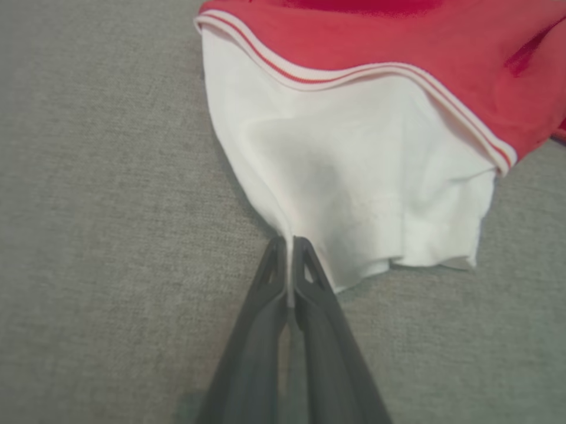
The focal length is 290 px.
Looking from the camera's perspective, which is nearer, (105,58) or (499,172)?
(499,172)

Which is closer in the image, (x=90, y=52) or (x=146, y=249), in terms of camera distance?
(x=146, y=249)

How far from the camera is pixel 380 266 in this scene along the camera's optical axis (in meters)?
0.087

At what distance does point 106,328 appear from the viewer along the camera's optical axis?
8.5 cm

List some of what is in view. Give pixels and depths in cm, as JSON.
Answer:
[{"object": "white sleeve", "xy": [354, 177], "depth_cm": 9.0}]

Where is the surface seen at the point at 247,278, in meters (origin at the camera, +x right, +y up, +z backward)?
(-0.012, -0.023, -0.096)

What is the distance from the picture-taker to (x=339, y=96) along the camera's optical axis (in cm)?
12.3

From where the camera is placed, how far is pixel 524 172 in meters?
0.133

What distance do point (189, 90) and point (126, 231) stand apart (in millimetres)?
73

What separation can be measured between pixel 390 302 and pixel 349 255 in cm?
2.5

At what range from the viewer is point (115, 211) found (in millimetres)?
102

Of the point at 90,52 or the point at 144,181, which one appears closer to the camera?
the point at 144,181

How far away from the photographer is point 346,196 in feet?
0.298

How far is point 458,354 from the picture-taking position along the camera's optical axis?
0.303 ft

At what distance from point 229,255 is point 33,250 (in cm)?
6.2

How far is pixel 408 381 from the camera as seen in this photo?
3.43 inches

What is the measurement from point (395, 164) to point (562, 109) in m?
0.118

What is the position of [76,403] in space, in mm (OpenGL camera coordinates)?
(-57, -53, -76)
